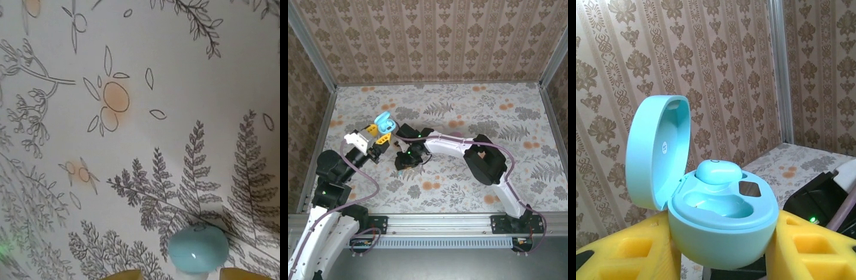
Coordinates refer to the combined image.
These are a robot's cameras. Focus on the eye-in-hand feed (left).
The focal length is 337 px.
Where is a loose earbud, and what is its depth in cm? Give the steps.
Pixel: (197, 248)
Edge pixels: (173, 262), (225, 236)
Apparent span = sqrt((225 - 173)^2 + (262 - 236)^2) = 58 px
Real span ≈ 2.0 cm
Distance from the camera = focal length * real span / apparent span = 337 * 2.0 / 58 = 11.6 cm
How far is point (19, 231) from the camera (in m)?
0.204
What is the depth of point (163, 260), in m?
0.138
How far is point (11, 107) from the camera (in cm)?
16.6
